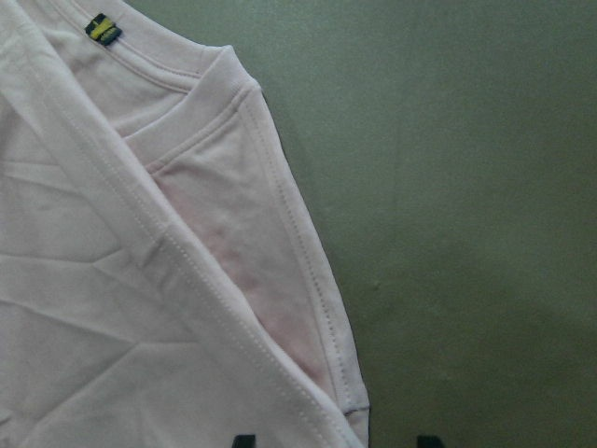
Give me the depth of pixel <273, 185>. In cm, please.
Maybe 17.6 centimetres.
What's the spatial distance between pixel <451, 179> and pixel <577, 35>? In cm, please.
Roughly 7.2 centimetres.
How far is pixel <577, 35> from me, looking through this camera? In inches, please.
Somewhere near 6.4 inches.
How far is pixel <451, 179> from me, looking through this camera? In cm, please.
16.5 centimetres or so.
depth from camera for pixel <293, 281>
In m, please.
Its depth is about 0.170 metres.
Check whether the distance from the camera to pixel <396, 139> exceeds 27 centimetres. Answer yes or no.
no
